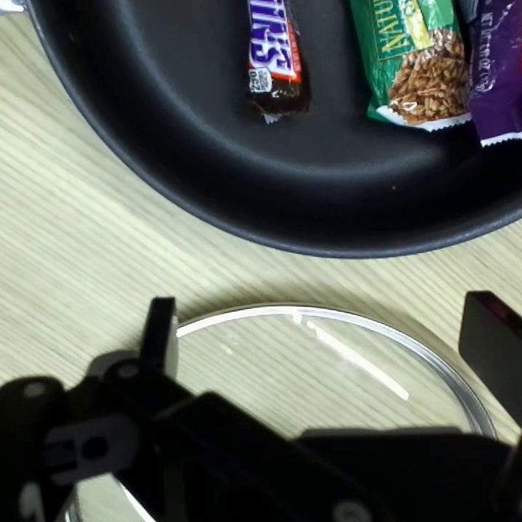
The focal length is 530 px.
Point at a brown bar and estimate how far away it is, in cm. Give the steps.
Pixel: (275, 58)
Edges: (248, 63), (301, 55)
Apparent size = sqrt((301 - 248)**2 + (63 - 55)**2) = 54 px
Actual size ~ 2.3 cm
Distance from the camera = focal length * actual size / apparent size = 530 * 2.3 / 54 = 22.6 cm
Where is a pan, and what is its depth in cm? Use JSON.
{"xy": [316, 209], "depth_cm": 26.8}
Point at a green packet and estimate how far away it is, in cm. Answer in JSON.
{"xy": [407, 64], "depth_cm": 24.0}
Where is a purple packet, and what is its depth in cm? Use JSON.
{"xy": [509, 69], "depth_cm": 23.2}
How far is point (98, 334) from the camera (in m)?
0.310
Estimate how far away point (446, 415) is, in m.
0.326
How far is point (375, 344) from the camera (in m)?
0.312
